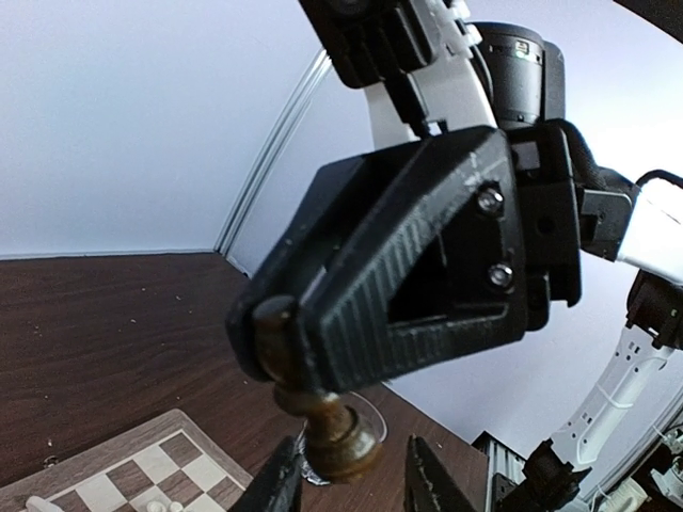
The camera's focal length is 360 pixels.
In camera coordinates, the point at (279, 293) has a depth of 3 in.
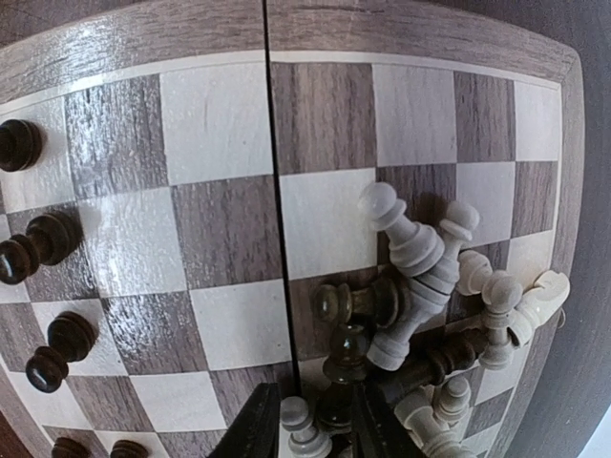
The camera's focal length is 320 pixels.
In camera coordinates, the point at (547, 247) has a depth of 5 in.
